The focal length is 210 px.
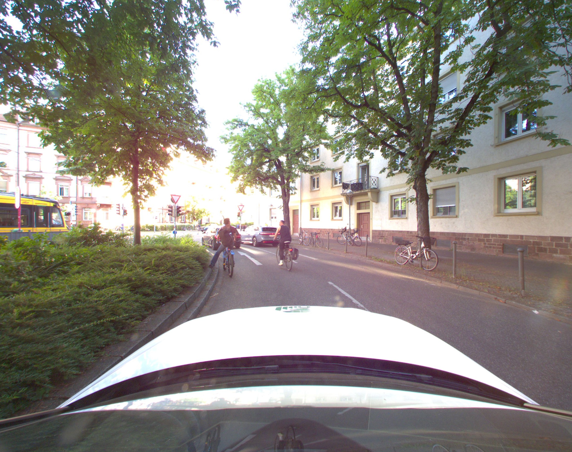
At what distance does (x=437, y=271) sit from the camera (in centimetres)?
681

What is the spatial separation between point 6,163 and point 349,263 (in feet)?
182

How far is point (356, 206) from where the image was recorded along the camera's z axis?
17887 mm

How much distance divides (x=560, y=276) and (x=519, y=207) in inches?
165

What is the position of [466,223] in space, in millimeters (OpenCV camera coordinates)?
(8711, -56, 10589)

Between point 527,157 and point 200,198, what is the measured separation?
4980cm

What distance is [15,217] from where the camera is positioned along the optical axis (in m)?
15.9

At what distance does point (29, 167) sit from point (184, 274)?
47.6 meters

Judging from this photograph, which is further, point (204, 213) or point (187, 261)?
point (204, 213)

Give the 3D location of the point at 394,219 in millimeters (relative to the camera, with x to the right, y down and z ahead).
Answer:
(7177, -368, 14668)

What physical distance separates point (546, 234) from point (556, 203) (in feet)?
3.61

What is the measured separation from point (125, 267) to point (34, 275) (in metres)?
1.19

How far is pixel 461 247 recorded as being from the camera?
10711 millimetres

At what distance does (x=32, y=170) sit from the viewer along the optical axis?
3358 centimetres

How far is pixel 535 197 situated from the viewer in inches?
318

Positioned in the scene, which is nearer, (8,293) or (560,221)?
(8,293)

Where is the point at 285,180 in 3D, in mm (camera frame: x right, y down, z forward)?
(-401, -4276, 21025)

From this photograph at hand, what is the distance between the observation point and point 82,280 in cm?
302

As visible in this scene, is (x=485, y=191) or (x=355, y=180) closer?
(x=485, y=191)

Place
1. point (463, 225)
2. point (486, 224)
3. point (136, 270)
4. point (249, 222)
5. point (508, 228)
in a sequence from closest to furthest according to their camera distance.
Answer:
1. point (136, 270)
2. point (508, 228)
3. point (486, 224)
4. point (463, 225)
5. point (249, 222)

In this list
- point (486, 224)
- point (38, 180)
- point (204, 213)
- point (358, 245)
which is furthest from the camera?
point (204, 213)

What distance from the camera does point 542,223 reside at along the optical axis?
312 inches

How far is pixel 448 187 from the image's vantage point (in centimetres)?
1152
